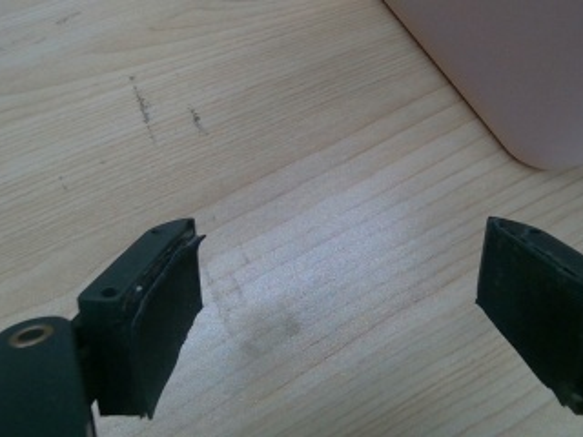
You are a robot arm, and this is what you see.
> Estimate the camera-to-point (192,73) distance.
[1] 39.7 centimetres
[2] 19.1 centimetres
[2] 19.1 centimetres
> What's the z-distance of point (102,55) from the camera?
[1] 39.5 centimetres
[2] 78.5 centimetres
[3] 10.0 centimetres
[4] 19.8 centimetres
[4] 19.8 centimetres
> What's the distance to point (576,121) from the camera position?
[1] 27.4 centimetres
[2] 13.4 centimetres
[2] 13.4 centimetres
